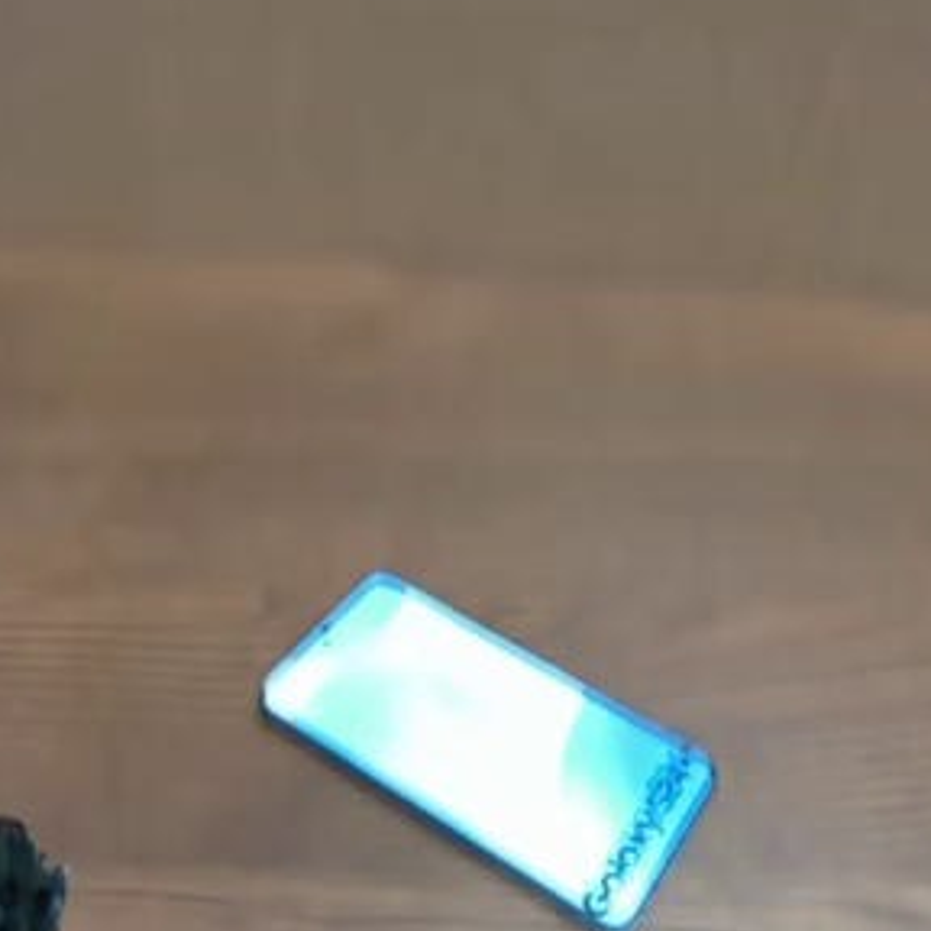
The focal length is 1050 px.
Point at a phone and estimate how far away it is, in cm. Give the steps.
Location: (531, 764)
Edges: (302, 643), (673, 853)
Size in pixels = √((673 - 302)² + (853 - 643)²) = 426 px
True size ≈ 15.7 cm
Depth = focal length × true size / size in pixels = 1050 × 15.7 / 426 = 38.7 cm
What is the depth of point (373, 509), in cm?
46.7
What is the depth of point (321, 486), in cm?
47.5
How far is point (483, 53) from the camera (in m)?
0.53
